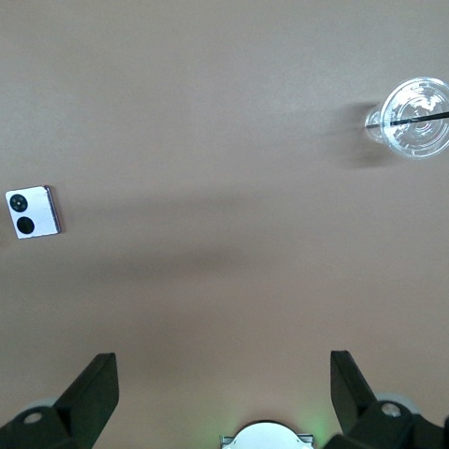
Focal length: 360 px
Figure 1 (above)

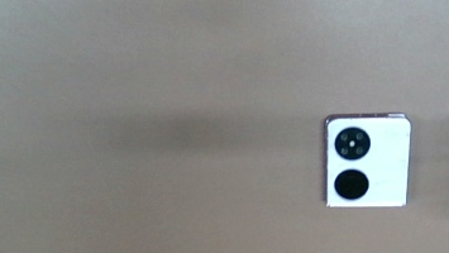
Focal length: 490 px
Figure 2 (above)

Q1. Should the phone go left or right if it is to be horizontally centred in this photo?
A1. left

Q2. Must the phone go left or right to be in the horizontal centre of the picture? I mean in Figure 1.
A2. right

